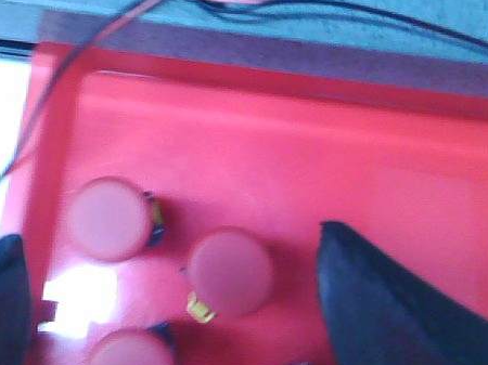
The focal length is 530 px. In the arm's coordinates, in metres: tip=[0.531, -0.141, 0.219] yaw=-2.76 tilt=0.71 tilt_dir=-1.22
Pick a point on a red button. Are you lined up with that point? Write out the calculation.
Red button: pixel (130, 363)
Spot straight below the gripper: (169, 302)
Gap right in the image ≈ -0.018 m
Gap up in the image ≈ -0.025 m
Image right, in the arm's axes = (cos(yaw), sin(yaw)) = (cos(-2.76), sin(-2.76)) = (-0.928, -0.372)
Image up, in the arm's axes = (-sin(yaw), cos(yaw)) = (0.372, -0.928)
Move = gap right × image right + gap up × image up = -0.018 × (-0.928, -0.372) + (-0.025) × (0.372, -0.928) = (0.007, 0.030) m
Target = tip + move = (0.531, -0.141) + (0.007, 0.030) = (0.538, -0.111) m
Length of the move = √(0.007² + 0.030²) = 0.031 m
Lined up (within 0.02 m)? 0.031 ≥ 0.02, so no
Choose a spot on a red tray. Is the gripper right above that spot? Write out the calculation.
Red tray: pixel (272, 153)
Spot straight below the gripper: (169, 302)
Gap right in the image ≈ 0.061 m
Gap up in the image ≈ 0.083 m
Image right, in the arm's axes = (cos(yaw), sin(yaw)) = (cos(-2.76), sin(-2.76)) = (-0.928, -0.372)
Image up, in the arm's axes = (-sin(yaw), cos(yaw)) = (0.372, -0.928)
Move = gap right × image right + gap up × image up = 0.061 × (-0.928, -0.372) + 0.083 × (0.372, -0.928) = (-0.026, -0.100) m
Target = tip + move = (0.531, -0.141) + (-0.026, -0.100) = (0.505, -0.241) m
Length of the move = √((-0.026)² + (-0.100)²) = 0.103 m
Lined up (within 0.02 m)? 0.103 ≥ 0.02, so no
